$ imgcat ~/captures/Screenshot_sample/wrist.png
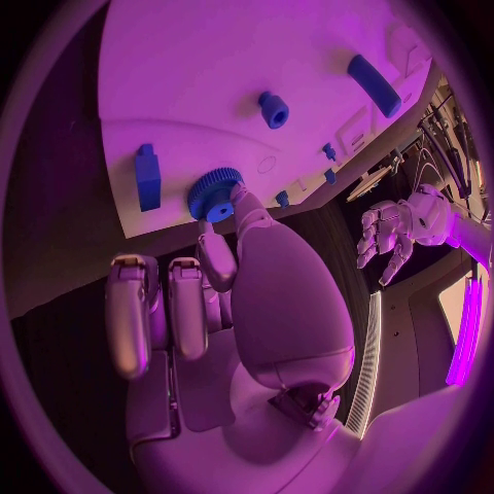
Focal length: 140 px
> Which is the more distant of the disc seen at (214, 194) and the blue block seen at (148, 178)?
the disc
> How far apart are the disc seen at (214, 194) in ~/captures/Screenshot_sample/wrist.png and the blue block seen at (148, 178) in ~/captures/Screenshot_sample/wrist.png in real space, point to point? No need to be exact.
7 cm
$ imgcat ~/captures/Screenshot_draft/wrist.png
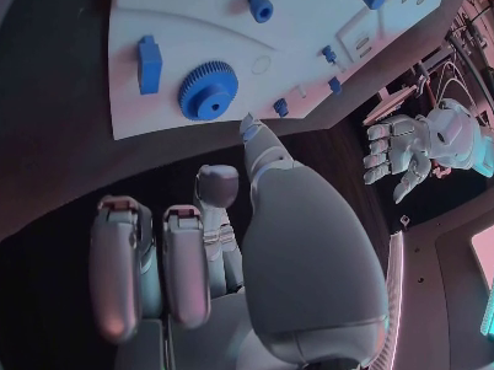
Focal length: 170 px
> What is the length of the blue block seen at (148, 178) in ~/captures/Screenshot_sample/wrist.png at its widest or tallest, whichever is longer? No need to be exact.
3 cm
